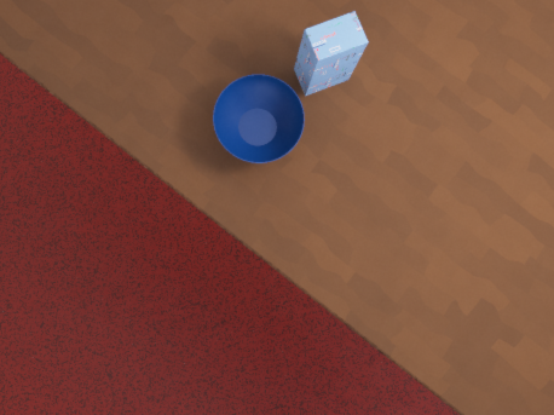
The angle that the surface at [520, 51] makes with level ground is 0°.
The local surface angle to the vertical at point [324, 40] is 90°.
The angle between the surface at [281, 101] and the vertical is 39°.
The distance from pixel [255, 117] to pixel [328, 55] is 17.0 centimetres.
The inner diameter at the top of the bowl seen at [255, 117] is 12.1 centimetres.
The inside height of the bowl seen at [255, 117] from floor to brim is 4.7 centimetres.
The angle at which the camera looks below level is 81°.
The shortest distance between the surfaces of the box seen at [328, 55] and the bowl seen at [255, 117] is 2.2 centimetres.
